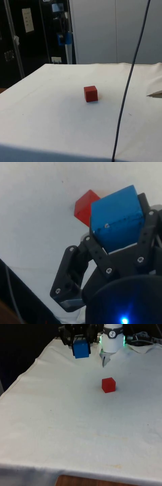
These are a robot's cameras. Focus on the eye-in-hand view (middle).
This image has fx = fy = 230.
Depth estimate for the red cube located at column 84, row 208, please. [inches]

18.6 inches.

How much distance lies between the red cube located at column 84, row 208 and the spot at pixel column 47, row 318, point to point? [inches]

29.1 inches.

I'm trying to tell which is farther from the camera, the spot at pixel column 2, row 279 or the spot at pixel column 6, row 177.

The spot at pixel column 2, row 279.

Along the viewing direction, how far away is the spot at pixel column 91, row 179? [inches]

19.0 inches.

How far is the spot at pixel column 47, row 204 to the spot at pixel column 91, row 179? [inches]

4.8 inches.

